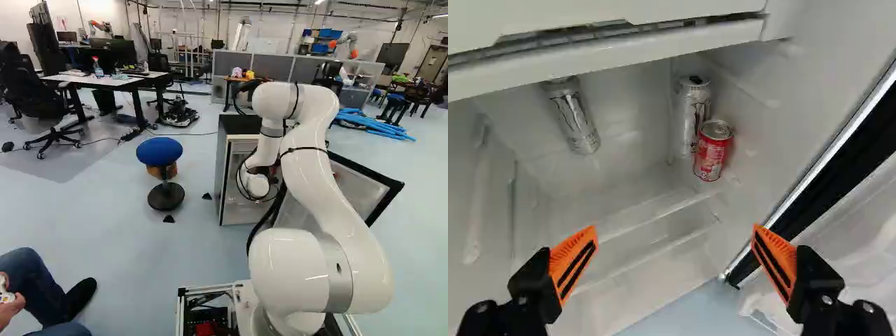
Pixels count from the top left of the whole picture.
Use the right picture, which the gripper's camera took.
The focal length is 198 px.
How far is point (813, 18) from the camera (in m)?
0.18
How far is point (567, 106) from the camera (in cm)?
33.3
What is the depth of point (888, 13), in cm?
13.8
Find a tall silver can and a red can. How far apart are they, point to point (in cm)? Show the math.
Tall silver can: at (692, 114), depth ~ 33.0 cm
Red can: at (712, 150), depth ~ 31.5 cm
Difference across the image ~ 7.0 cm
Depth difference = 33.0 - 31.5 = 1.5 cm
Distance = sqrt(difference across the image**2 + depth difference**2) = sqrt(7.0**2 + 1.5**2) = 7.2 cm
